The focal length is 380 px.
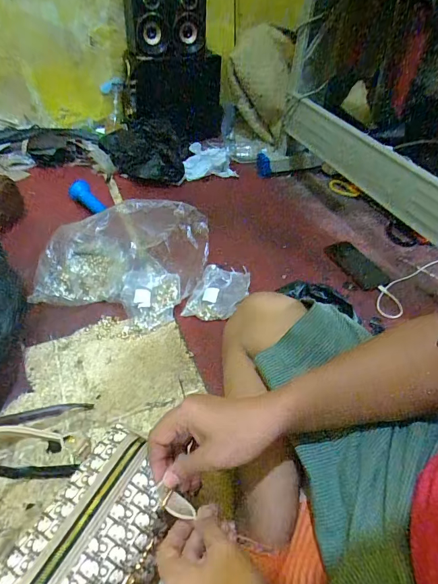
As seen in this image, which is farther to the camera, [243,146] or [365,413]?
[243,146]

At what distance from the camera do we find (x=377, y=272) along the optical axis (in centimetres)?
100.8

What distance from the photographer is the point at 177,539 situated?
1.179 feet

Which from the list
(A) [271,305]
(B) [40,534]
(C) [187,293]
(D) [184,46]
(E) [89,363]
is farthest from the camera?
(D) [184,46]

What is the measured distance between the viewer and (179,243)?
0.839 metres

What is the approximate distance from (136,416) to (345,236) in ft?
2.423

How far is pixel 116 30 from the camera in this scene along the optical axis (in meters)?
1.438

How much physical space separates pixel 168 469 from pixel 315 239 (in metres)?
0.784

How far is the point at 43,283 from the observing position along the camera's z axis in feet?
2.407

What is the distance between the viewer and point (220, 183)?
1293 mm

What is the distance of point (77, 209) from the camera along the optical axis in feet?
3.493

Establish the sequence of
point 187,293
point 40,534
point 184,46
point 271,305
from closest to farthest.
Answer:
point 40,534, point 271,305, point 187,293, point 184,46

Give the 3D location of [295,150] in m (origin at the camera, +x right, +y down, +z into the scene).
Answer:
(0.244, -0.450, 1.203)

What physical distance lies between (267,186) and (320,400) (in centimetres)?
107.0

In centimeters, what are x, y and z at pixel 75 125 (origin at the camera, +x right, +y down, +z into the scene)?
(-53.4, -61.6, 140.0)

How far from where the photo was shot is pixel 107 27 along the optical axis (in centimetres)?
149.8

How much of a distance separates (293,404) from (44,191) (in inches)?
36.33

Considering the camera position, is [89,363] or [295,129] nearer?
[89,363]

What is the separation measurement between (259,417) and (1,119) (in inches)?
57.84

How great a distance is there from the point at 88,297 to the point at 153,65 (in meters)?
1.066

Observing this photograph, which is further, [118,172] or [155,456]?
[118,172]

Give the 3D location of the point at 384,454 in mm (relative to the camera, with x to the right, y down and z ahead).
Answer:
(174, 172, 398)

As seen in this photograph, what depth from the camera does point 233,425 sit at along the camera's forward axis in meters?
0.357
